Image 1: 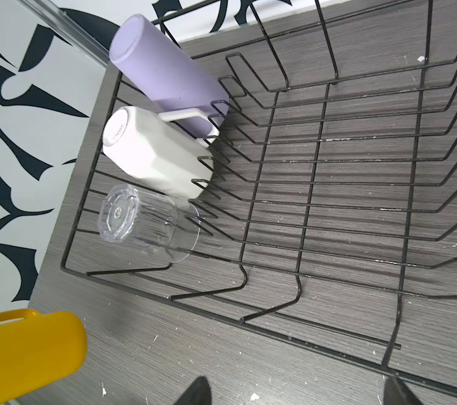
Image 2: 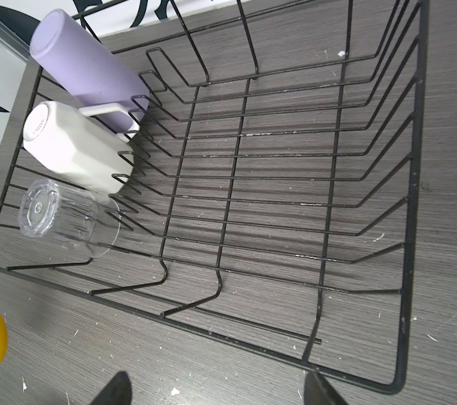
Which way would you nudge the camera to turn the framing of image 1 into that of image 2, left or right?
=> right
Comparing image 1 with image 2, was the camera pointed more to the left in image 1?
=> yes
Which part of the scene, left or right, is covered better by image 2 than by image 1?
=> right
